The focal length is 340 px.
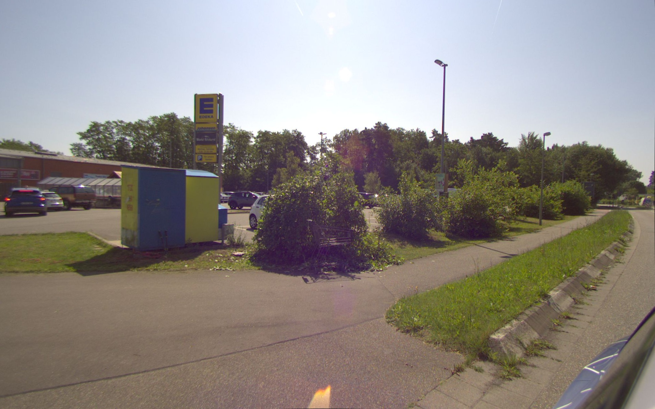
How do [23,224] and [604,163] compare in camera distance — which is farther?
[604,163]

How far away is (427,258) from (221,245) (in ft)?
19.4

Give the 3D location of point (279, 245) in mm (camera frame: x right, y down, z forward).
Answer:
(-1144, 1125, 8869)

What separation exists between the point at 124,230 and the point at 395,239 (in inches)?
362

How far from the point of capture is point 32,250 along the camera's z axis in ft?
27.9

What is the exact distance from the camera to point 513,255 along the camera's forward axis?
31.1ft

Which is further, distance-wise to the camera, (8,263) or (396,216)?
(396,216)

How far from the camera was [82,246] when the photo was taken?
9.28 metres

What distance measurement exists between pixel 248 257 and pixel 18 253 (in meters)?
5.39

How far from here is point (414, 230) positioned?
44.8 feet

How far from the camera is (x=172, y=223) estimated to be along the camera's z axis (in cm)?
885

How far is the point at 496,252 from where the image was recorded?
10.6 m

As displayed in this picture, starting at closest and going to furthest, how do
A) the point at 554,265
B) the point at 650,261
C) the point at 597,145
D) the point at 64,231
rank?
1. the point at 554,265
2. the point at 650,261
3. the point at 64,231
4. the point at 597,145

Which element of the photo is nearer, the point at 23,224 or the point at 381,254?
the point at 381,254

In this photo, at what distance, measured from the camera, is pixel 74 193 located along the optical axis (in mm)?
26568

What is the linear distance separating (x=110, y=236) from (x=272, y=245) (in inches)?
248

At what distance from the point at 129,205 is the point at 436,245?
10.4m

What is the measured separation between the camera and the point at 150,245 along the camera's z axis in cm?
846

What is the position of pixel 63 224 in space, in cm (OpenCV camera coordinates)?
(-1124, 99, 1464)

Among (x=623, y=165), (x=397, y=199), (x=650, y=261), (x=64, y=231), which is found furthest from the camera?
(x=623, y=165)

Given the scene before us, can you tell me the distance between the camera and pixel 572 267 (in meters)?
6.63

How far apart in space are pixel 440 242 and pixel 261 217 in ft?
25.7

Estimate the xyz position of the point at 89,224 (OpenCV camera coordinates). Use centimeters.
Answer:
(-1007, 99, 1459)
